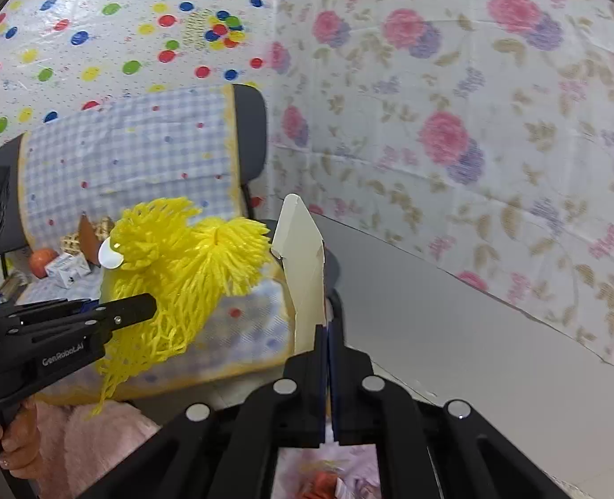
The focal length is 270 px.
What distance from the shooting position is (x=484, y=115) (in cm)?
37.9

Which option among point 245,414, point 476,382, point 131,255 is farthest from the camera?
point 476,382

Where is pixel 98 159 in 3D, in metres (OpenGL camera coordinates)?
(-0.468, 0.208, -0.458)

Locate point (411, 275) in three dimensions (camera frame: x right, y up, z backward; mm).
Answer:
(249, -61, -619)

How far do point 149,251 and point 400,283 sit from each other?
1.993ft

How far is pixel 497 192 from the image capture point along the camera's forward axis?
0.41 m

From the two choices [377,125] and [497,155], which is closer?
[497,155]

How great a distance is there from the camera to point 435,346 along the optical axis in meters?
0.61

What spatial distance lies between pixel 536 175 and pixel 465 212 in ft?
0.55

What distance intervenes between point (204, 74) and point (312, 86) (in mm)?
332

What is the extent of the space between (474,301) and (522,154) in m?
0.32

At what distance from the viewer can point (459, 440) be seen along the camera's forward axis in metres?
0.05

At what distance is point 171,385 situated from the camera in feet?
0.98

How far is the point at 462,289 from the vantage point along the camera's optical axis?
1.691 feet

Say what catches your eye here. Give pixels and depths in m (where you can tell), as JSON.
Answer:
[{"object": "pink trash bag", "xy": [333, 494], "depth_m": 0.348}, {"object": "apple", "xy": [41, 259]}, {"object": "floral wall", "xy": [500, 144], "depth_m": 0.373}]

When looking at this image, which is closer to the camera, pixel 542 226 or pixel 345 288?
pixel 542 226

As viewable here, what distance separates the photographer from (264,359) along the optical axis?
0.36 metres

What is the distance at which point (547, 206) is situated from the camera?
0.33 meters
